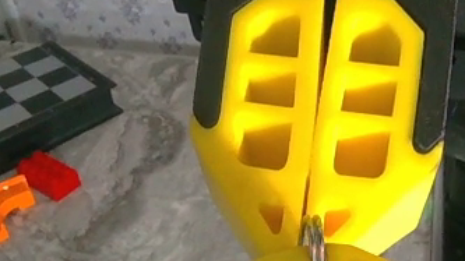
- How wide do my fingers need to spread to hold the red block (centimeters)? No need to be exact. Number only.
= 3
